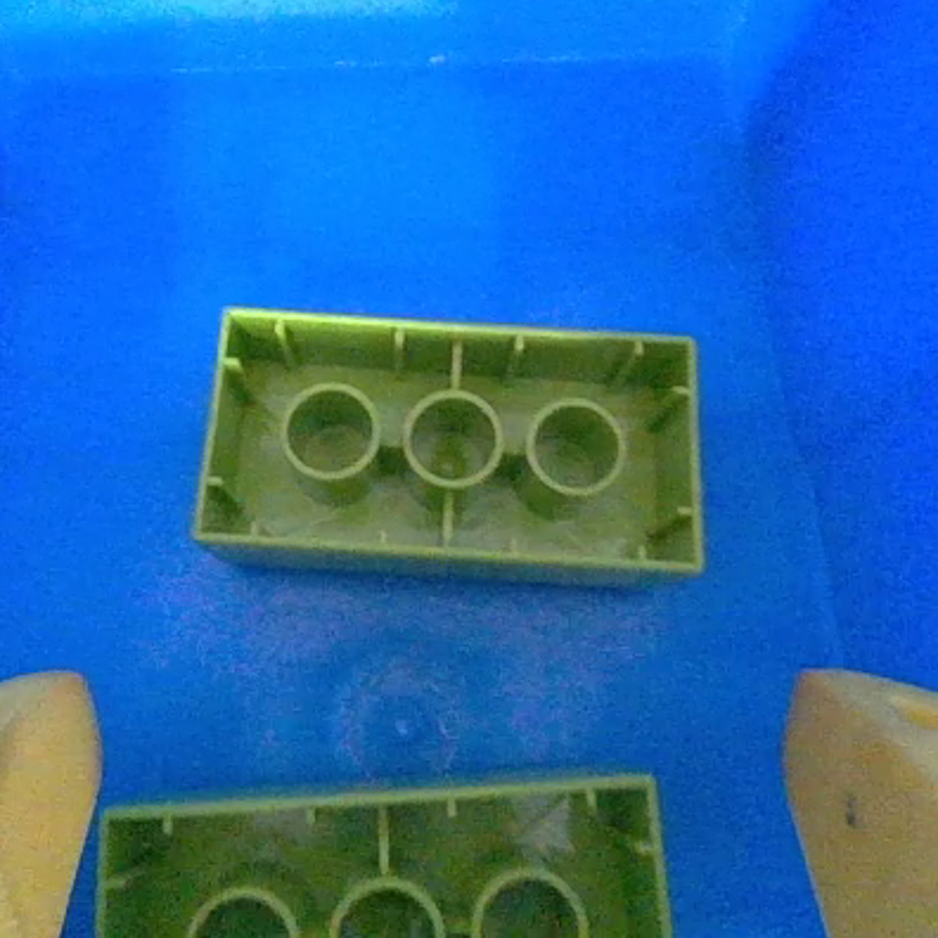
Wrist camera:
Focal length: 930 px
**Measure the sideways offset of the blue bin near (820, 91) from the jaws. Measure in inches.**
2.2 in to the right

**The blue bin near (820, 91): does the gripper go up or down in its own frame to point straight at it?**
up

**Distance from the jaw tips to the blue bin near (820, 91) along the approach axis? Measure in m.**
0.070 m

